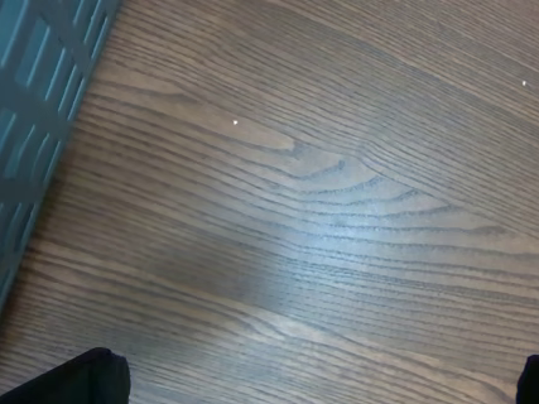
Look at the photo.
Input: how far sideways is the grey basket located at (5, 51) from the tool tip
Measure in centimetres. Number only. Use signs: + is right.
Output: -10.4
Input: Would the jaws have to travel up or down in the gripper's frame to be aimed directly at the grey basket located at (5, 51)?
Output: up
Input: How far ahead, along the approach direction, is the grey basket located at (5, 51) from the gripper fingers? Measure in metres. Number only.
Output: 0.076
